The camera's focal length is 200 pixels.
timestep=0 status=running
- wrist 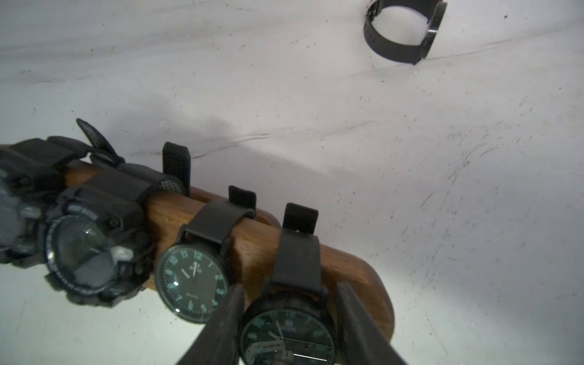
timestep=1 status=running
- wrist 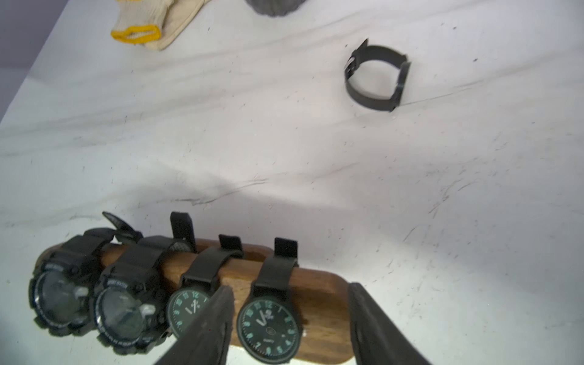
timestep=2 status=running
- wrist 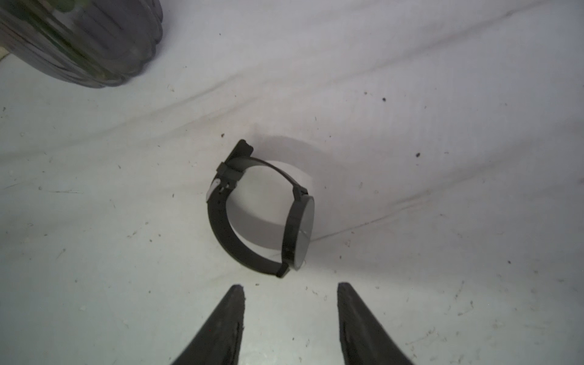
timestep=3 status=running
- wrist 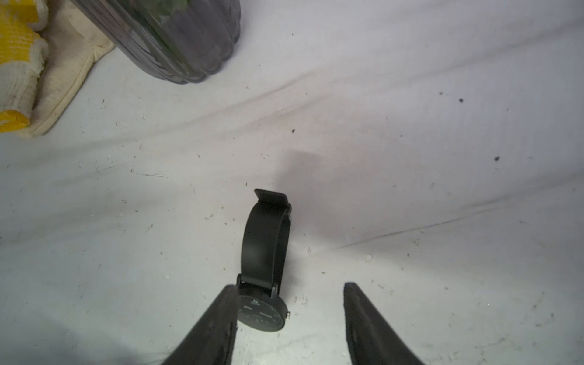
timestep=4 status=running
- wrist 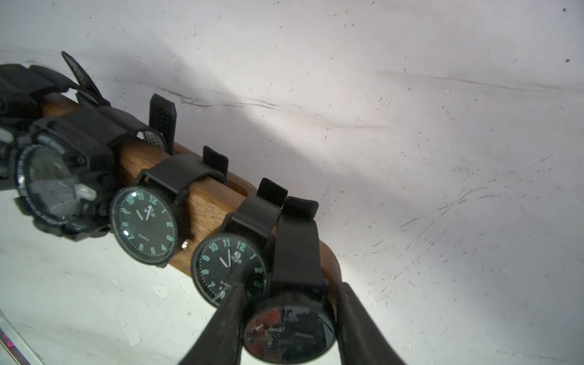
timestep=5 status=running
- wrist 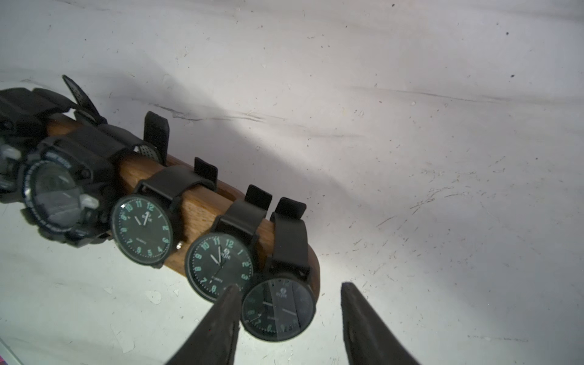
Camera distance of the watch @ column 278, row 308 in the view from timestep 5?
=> 10.4 centimeters
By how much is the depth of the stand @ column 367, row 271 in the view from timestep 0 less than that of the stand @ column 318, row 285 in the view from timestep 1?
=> 2.6 centimeters
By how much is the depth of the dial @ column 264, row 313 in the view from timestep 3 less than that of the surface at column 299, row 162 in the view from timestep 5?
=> 7.8 centimeters
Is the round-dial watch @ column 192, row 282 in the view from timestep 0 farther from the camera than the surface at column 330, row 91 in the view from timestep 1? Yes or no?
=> No
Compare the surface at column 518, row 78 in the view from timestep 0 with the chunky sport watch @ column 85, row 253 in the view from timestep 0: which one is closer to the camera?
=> The chunky sport watch @ column 85, row 253 in the view from timestep 0
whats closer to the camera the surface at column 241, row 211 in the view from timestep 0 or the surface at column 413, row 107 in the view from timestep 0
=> The surface at column 241, row 211 in the view from timestep 0
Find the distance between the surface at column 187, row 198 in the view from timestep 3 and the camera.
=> 17.3 centimeters
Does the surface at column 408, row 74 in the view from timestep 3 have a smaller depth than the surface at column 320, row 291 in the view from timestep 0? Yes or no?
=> No
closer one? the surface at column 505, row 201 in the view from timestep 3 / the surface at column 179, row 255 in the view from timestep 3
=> The surface at column 505, row 201 in the view from timestep 3
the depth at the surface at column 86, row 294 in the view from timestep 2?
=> 14.7 centimeters
